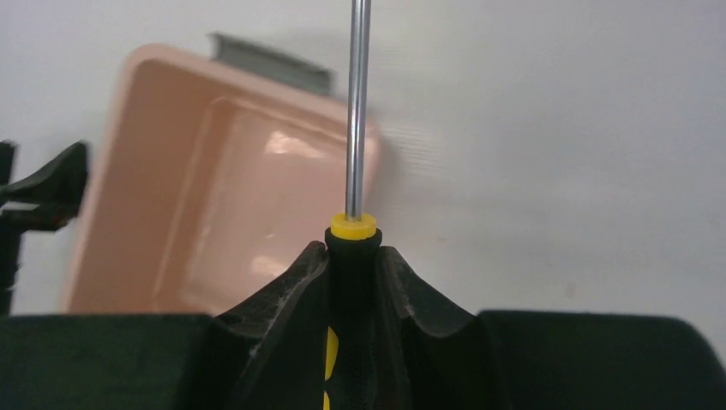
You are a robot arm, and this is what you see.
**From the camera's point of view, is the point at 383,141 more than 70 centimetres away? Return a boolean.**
False

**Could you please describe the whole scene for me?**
A dark gripper is holding a tool with a black-and-yellow handle and a thin metal shaft. Behind it, out of focus, a pinkish open container rests on a pale surface. A black object is partly visible at the left edge.

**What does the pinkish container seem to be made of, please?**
Plastic, it seems.

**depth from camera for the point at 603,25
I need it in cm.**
35.5

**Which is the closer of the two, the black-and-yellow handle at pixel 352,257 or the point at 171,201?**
black-and-yellow handle at pixel 352,257

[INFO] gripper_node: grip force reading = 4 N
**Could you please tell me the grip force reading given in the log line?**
4 N

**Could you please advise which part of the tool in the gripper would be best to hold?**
Hold it by the handle.

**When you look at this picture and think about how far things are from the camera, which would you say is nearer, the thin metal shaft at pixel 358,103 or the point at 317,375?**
point at 317,375

